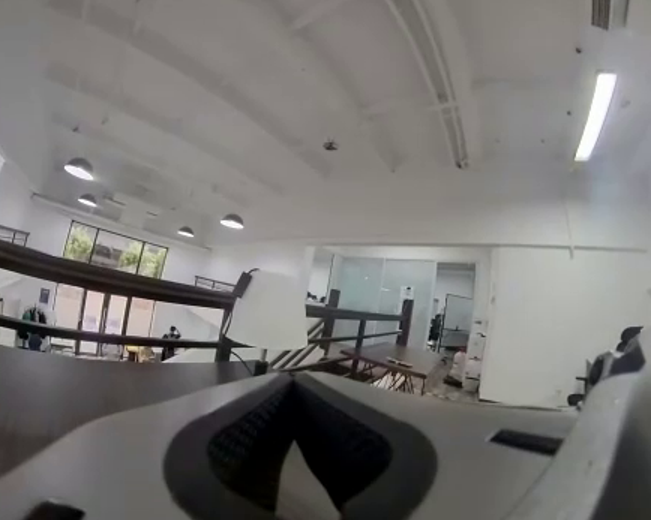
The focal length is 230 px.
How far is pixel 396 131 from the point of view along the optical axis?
3114 mm

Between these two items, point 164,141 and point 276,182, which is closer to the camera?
point 164,141

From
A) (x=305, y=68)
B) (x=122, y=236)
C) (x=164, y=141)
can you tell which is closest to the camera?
(x=305, y=68)

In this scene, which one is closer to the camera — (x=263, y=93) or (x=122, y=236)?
(x=263, y=93)

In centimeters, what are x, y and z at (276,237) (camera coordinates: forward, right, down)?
(481.1, -104.6, -49.7)

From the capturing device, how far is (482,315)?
4.064 meters

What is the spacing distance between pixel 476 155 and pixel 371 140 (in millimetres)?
1640

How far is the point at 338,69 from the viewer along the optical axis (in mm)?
2210

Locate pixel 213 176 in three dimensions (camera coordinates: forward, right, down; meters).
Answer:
(4.097, -2.232, -1.763)

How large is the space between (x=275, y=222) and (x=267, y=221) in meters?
0.200

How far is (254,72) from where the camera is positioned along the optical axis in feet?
7.301

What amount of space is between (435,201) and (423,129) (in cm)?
122.5

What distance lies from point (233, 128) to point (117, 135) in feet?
7.239

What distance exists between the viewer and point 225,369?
0.793 m

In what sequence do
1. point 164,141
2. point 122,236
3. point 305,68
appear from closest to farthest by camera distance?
point 305,68 < point 164,141 < point 122,236

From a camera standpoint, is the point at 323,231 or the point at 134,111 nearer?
the point at 134,111

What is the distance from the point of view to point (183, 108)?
256.7 centimetres

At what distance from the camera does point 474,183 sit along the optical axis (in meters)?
3.449

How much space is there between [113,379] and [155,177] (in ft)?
16.426

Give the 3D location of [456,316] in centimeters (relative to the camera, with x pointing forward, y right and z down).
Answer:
(478.9, 295.0, 123.4)

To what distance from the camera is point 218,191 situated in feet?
14.710

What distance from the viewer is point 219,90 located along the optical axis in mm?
2427

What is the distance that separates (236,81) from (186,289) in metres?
2.929
